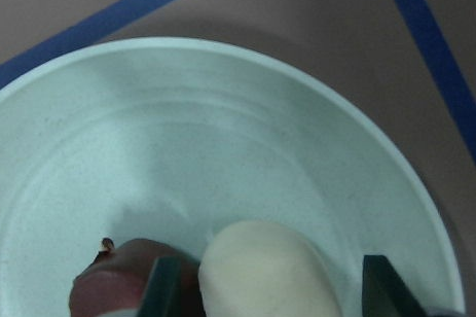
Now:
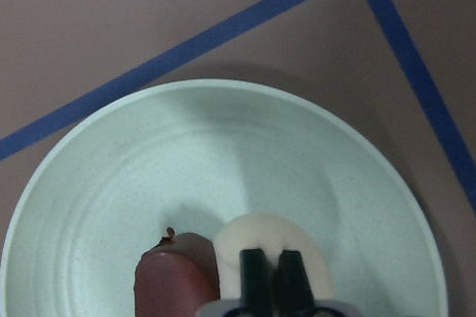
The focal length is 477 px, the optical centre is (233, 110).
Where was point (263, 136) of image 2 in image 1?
[234, 110]
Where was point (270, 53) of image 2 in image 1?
[243, 6]
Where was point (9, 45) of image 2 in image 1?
out of view
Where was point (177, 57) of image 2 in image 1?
[126, 11]
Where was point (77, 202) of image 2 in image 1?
[2, 193]
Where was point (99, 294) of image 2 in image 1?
[33, 305]
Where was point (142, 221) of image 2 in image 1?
[84, 216]
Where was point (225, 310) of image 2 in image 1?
on the gripper
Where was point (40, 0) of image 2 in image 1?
out of view
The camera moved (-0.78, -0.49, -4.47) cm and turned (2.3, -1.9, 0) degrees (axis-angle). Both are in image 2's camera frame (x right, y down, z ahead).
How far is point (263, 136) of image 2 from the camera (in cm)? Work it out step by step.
Same point in image 1: (234, 110)
Lens distortion: small
Corrected for the turn = (234, 110) rotated by (-2.3, 1.9, 0) degrees = (250, 129)
Disparity in x = 250 - 263 = -13 px
Pixels from centre = 250 - 233 = 17 px
Depth = (focal length · move right - pixels from centre · move ahead) / disparity = (477 · (-0.78) - 17 · (-4.47)) / (-13) = (-372.06 - (-75.99)) / (-13) = -296.07 / (-13) = 22.8 cm
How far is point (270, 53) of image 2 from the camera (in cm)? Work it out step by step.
Same point in image 1: (243, 6)
Lens distortion: small
Corrected for the turn = (243, 6) rotated by (-2.3, 1.9, 0) degrees = (259, 26)
Disparity in y = 26 - 53 = -27 px
Pixels from centre = 26 - 110 = -84 px
Depth = (focal length · move down - pixels from centre · move ahead) / disparity = (477 · (-0.49) - (-84) · (-4.47)) / (-27) = (-233.73 - 375.48) / (-27) = -609.21 / (-27) = 22.6 cm
